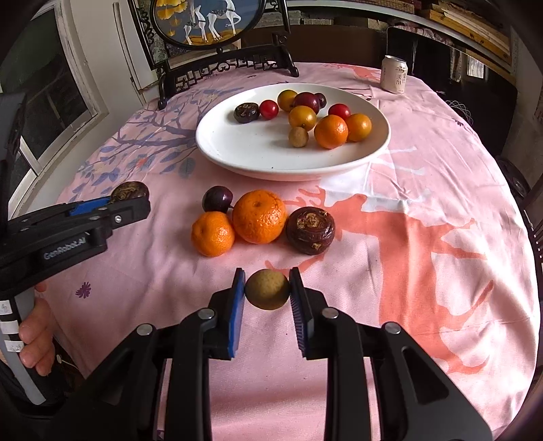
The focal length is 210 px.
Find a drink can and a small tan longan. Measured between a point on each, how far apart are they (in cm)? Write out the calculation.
Drink can: at (394, 75), depth: about 31.6 cm
Small tan longan: at (267, 289), depth: about 10.7 cm
Gap in the image plane: about 45.9 cm
Depth gap = 31.6 - 10.7 = 20.9 cm
Total distance = sqrt(gap in the image plane^2 + depth gap^2) = sqrt(45.9^2 + 20.9^2) = 50.4 cm
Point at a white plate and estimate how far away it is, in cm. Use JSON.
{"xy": [238, 153], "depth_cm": 24.5}
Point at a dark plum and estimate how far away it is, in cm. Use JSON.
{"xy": [217, 198], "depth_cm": 18.1}
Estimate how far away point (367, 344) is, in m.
0.063
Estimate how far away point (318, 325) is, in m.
0.072
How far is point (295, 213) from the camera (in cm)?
16.7
